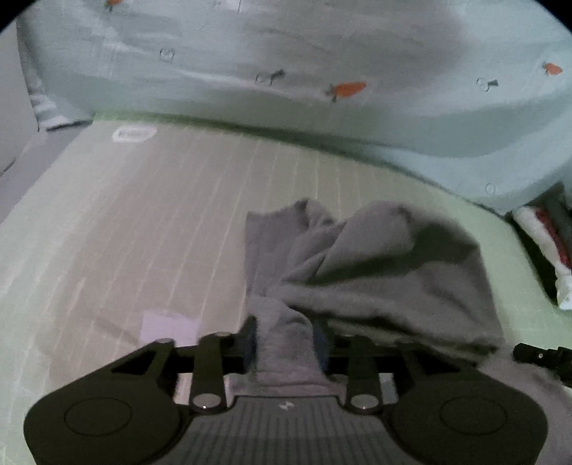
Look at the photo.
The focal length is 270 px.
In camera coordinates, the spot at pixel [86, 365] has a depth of 18.4cm.
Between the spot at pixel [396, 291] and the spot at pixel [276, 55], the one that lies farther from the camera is the spot at pixel [276, 55].
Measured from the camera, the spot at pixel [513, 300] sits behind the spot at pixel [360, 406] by 31.5cm.
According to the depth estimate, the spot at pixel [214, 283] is 27.4cm from the camera.
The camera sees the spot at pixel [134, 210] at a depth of 31.0cm.
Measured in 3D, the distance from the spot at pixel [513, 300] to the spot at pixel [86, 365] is 65.5cm.
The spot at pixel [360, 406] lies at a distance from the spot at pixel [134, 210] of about 35.1cm.
